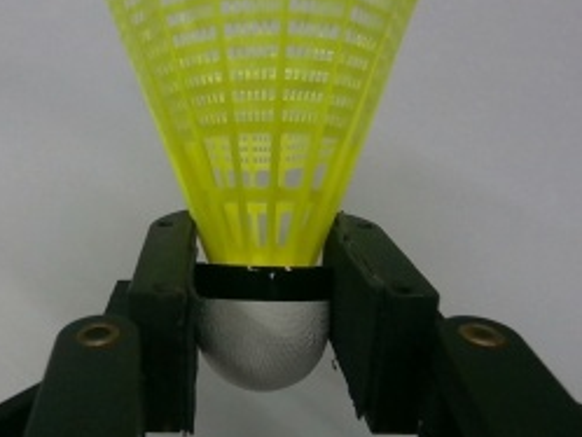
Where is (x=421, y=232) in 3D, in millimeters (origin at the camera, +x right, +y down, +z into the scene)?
(41, 5, 172)

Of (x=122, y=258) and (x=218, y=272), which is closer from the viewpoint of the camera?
(x=218, y=272)

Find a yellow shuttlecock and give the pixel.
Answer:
(267,94)

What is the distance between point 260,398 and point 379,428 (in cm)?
6.8

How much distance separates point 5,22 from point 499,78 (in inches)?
7.90

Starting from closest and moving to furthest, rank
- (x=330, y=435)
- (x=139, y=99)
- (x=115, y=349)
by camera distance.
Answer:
1. (x=115, y=349)
2. (x=330, y=435)
3. (x=139, y=99)

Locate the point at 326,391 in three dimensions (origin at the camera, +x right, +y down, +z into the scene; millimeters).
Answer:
(9, 49, 145)

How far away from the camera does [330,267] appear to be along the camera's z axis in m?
0.09

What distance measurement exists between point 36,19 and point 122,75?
52 mm

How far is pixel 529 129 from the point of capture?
0.645ft

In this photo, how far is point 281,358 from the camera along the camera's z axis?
0.273ft

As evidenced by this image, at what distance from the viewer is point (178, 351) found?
0.230 feet

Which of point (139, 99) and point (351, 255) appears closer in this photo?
point (351, 255)

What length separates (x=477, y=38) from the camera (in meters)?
0.22

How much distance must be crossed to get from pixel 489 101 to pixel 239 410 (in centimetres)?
14.4

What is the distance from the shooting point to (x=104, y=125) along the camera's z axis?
180 millimetres

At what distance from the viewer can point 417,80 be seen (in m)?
0.20

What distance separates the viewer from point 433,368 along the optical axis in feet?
0.24
